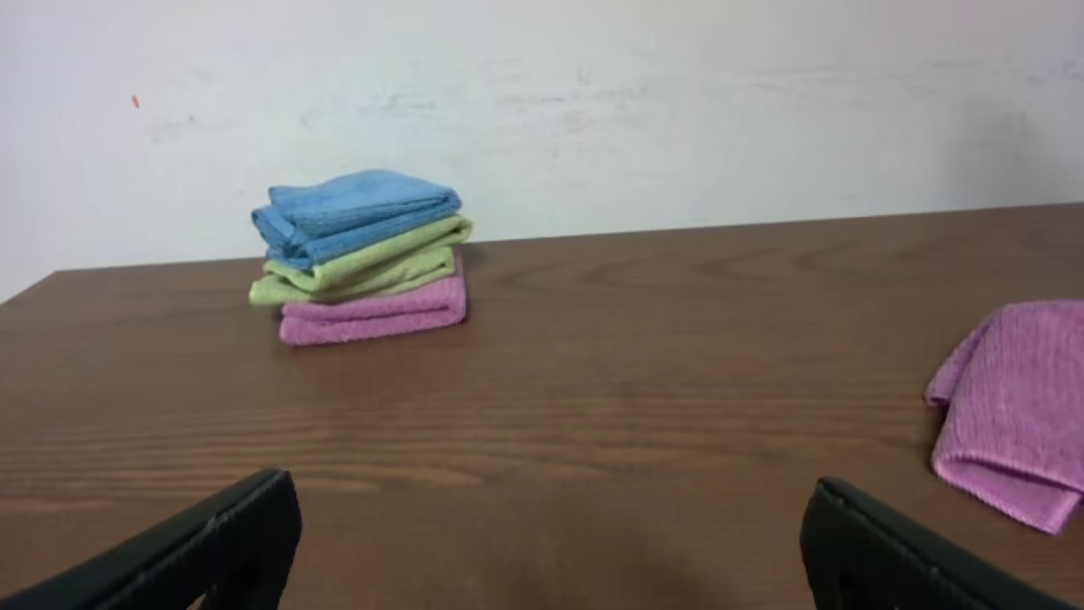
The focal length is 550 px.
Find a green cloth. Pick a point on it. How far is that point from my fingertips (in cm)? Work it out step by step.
Where the fingertips would meet: pixel (541, 501), depth ≈ 9.5 cm
Green cloth: pixel (400, 263), depth ≈ 48.0 cm
Ahead = object depth − fingertip depth = 48.0 − 9.5 = 38.5 cm
Right of the fingertips ≈ -12.7 cm
Down from the fingertips ≈ -7.1 cm
Total distance = √(ahead² + right² + down²) = √(38.5² + (-12.7)² + (-7.1)²) = 41.2 cm
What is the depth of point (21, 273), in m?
0.682
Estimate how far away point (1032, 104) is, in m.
0.597
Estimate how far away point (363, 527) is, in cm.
30.0
